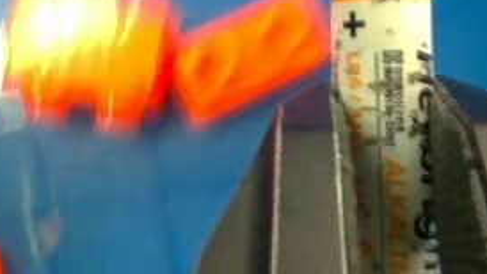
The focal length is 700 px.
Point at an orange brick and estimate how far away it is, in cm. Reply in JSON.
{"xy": [256, 50], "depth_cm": 15.1}
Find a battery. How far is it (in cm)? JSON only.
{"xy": [383, 20], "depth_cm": 9.7}
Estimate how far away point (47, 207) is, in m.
0.14
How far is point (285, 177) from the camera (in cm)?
7.5
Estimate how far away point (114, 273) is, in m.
0.14
